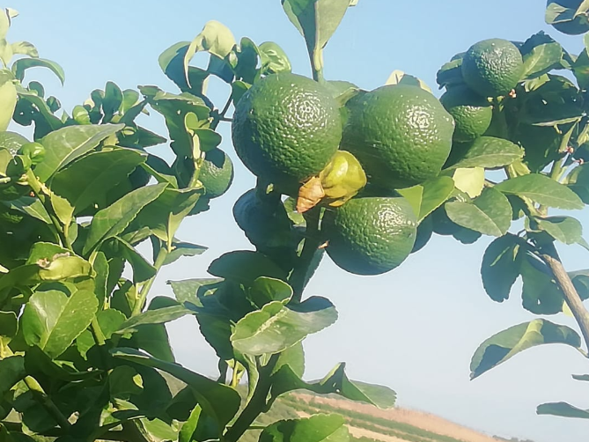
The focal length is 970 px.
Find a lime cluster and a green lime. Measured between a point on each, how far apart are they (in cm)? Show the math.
Lime cluster: at (348, 143), depth ≈ 51.1 cm
Green lime: at (286, 128), depth ≈ 46.7 cm
Offset across the image ≈ 3.2 cm
Depth offset = 51.1 - 46.7 = 4.4 cm
Distance = sqrt(offset across the image^2 + depth offset^2) = sqrt(3.2^2 + 4.4^2) = 5.4 cm
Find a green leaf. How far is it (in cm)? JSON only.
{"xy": [198, 383], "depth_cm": 50.6}
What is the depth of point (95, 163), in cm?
56.0
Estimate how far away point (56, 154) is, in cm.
54.1
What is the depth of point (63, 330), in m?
0.529
